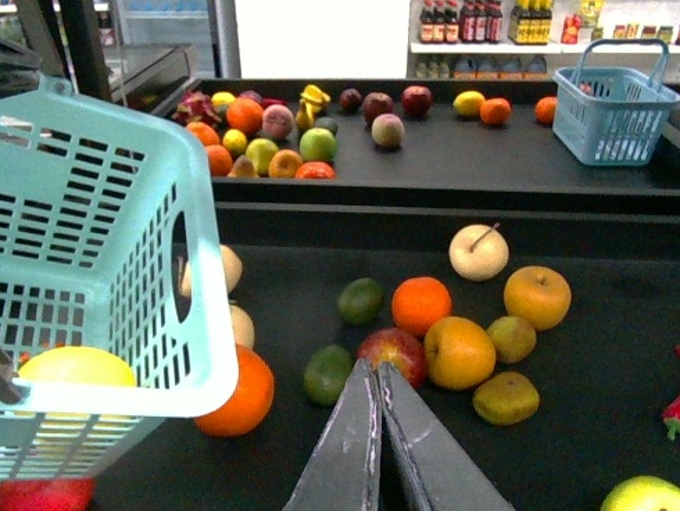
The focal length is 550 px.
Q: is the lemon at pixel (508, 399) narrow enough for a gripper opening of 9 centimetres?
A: yes
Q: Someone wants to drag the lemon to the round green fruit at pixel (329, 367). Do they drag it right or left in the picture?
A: left
